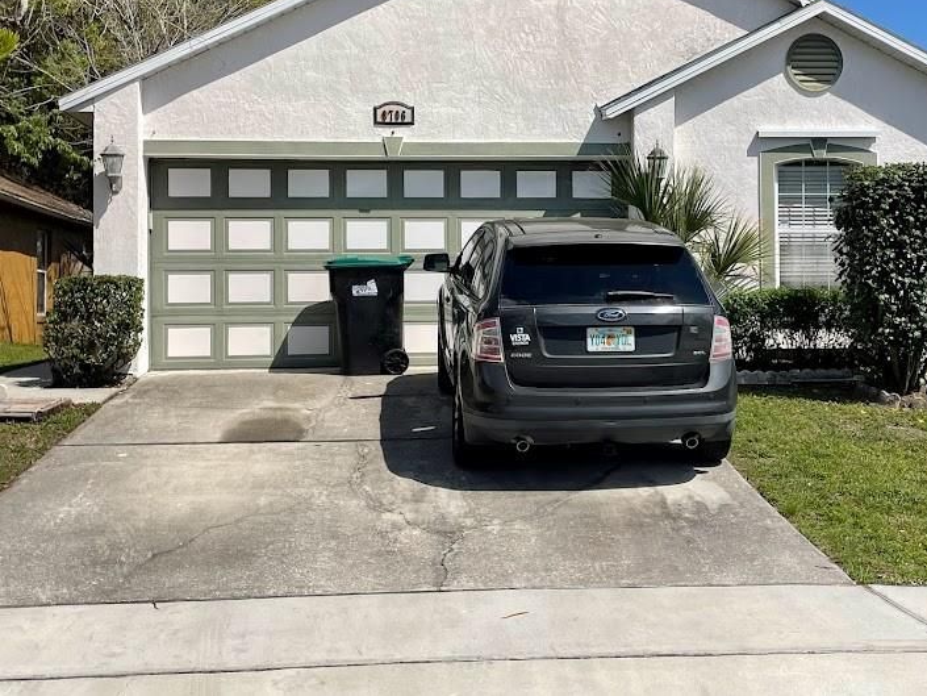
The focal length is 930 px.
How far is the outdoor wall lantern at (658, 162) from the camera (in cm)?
1015.6
